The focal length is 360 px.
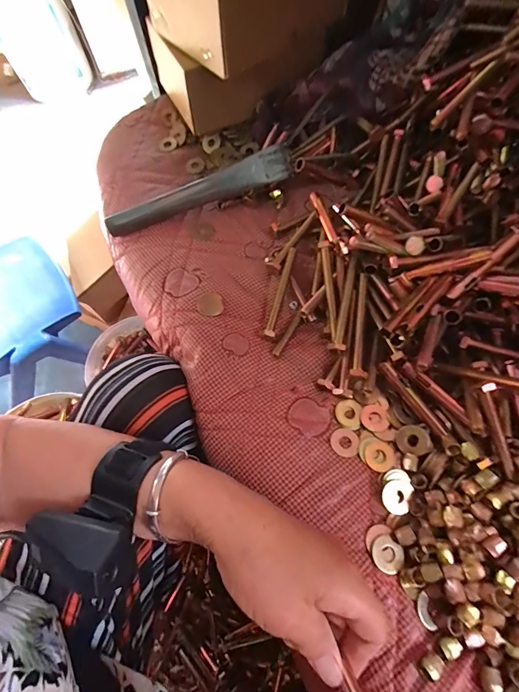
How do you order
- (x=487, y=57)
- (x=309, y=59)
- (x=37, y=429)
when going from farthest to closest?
(x=309, y=59), (x=487, y=57), (x=37, y=429)

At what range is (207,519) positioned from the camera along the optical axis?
0.209 metres

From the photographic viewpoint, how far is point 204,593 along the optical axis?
607 mm

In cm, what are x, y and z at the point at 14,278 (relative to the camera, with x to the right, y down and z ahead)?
(-50.2, -13.9, 73.3)

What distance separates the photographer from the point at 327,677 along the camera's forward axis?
203 millimetres

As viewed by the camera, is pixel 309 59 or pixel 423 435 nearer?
pixel 423 435

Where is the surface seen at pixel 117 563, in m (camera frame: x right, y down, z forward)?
(-0.080, 0.123, 0.202)

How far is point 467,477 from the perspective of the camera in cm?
27.6

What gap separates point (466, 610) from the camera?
0.783ft

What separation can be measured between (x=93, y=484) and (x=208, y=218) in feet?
0.976

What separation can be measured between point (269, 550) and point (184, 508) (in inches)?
2.28

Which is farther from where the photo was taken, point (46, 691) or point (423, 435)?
point (423, 435)

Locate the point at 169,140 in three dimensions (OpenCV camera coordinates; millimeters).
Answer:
(-117, -265, 460)

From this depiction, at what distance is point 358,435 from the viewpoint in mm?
305

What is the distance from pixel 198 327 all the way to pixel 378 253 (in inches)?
7.26

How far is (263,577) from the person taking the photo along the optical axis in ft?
0.615

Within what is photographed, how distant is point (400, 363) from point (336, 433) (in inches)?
3.30

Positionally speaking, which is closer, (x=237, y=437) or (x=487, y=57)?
(x=237, y=437)

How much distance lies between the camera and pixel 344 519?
27.2 centimetres

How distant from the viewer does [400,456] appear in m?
0.296

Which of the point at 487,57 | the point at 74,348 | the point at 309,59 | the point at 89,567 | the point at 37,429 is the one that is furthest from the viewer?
the point at 74,348

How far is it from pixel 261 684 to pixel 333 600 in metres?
0.517

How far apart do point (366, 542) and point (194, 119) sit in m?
0.482
